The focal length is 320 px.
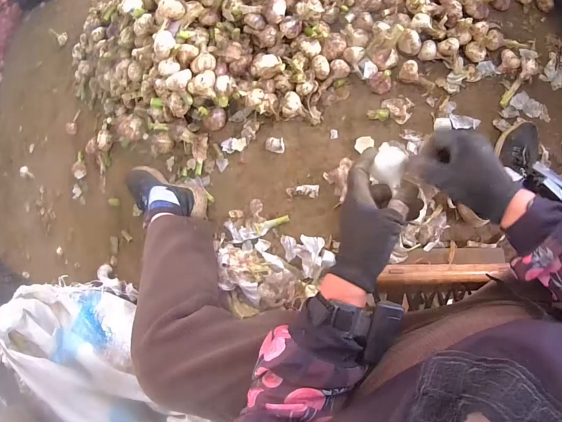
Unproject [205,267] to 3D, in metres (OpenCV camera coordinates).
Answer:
(-0.140, 0.099, 0.559)

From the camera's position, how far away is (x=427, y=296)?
0.433 metres

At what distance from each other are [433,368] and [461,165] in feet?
0.664

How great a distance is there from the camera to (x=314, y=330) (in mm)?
311

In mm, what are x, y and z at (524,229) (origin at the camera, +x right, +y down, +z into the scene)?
(247, 21, 257)

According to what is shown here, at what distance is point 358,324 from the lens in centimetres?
31.9

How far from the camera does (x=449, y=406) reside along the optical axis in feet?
0.544

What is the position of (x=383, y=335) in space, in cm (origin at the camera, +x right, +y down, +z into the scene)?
(10.4, 13.5, 31.2)

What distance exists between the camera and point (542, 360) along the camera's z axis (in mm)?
131

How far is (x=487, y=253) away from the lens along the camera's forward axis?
0.516 metres

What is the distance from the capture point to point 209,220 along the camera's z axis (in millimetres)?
705

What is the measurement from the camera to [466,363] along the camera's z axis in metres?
0.175

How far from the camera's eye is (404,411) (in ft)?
0.574
